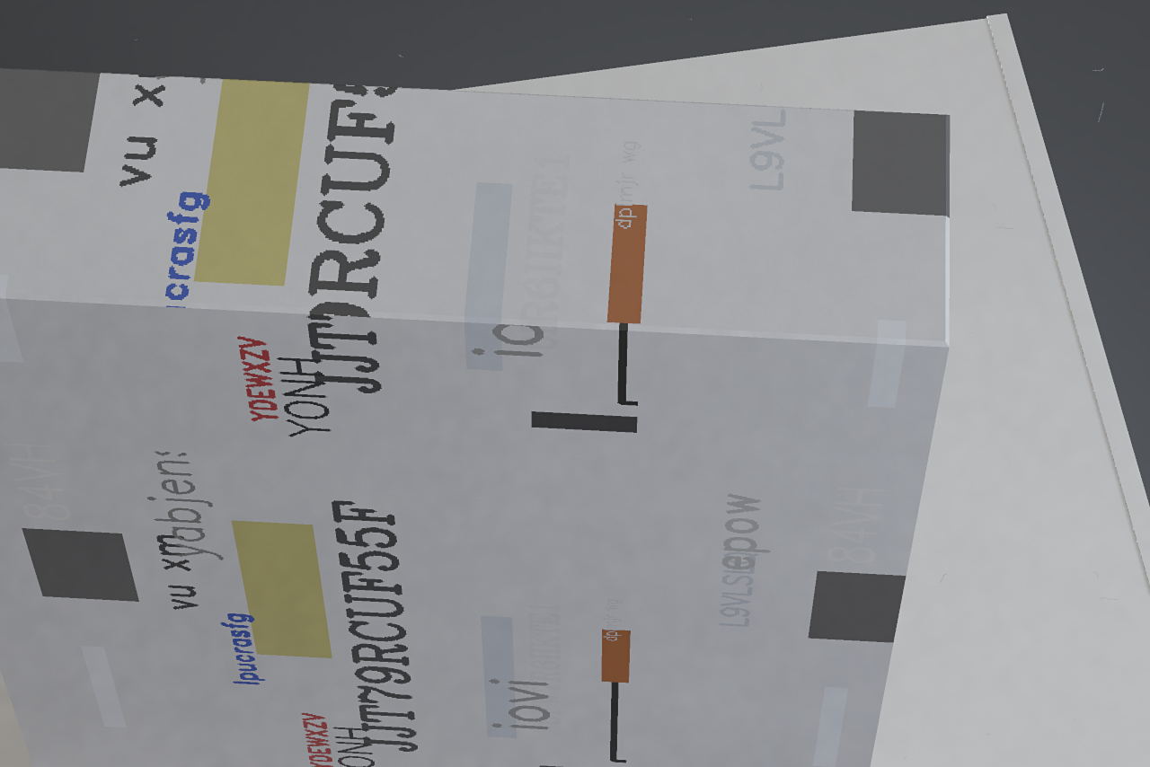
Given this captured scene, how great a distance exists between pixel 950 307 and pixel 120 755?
11.64 inches

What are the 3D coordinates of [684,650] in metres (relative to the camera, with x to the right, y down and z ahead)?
(0.024, 0.059, 0.717)

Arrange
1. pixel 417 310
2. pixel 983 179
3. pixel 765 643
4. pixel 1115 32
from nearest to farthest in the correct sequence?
pixel 417 310
pixel 765 643
pixel 983 179
pixel 1115 32

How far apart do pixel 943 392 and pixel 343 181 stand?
1.155 ft

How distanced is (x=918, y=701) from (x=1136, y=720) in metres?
0.059

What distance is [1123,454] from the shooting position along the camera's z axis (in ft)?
3.033

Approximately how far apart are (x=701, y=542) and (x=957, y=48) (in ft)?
1.191

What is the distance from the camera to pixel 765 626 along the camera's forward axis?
70.4cm

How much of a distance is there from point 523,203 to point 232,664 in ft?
0.553

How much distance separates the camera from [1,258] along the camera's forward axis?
2.004 feet

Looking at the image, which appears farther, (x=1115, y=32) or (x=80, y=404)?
(x=1115, y=32)

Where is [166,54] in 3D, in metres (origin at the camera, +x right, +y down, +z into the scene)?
(-0.181, -0.146, 1.449)

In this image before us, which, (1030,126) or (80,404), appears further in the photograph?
(1030,126)

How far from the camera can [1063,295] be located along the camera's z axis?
0.952 meters

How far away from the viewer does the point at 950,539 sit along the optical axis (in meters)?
0.911

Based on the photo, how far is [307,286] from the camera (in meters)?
0.607

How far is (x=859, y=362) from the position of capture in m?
0.608

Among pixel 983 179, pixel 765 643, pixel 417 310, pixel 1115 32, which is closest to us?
pixel 417 310

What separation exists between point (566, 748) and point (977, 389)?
0.733 ft

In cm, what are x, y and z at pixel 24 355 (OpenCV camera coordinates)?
(-10.5, -0.5, 62.4)

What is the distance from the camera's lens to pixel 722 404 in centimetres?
62.4

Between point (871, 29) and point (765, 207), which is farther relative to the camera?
point (871, 29)

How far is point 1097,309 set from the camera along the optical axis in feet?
4.530
